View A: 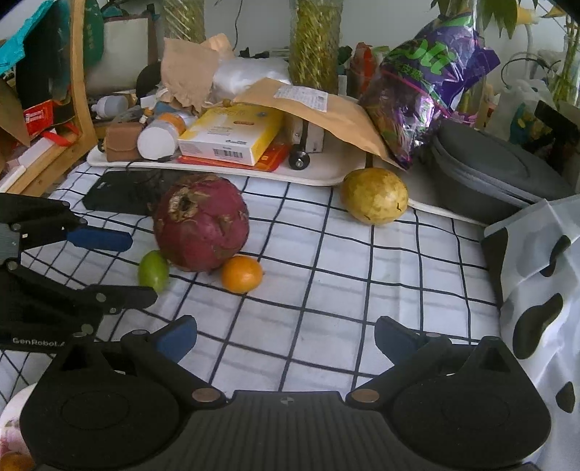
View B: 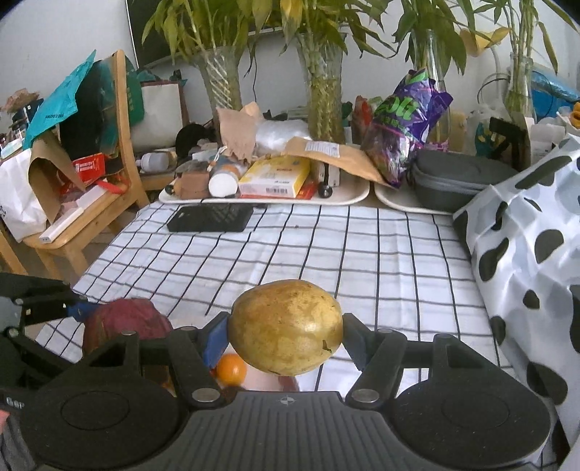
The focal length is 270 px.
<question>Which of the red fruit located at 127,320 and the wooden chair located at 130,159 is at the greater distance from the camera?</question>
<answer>the wooden chair</answer>
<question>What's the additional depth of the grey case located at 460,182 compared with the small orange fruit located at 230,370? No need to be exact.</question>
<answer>114 mm</answer>
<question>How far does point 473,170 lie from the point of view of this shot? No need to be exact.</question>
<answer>334 mm</answer>
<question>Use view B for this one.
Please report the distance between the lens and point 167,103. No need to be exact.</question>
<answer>877 mm</answer>
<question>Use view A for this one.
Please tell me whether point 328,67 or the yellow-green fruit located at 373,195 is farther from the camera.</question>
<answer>point 328,67</answer>
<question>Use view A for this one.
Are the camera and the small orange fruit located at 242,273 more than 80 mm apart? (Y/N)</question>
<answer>Y</answer>
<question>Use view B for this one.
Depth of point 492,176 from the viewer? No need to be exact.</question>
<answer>317 mm</answer>
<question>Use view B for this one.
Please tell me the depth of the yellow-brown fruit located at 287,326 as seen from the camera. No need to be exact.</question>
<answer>113 mm</answer>
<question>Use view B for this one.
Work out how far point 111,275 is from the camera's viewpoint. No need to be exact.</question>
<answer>372 mm</answer>
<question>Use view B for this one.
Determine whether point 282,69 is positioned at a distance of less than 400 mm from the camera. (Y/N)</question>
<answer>N</answer>
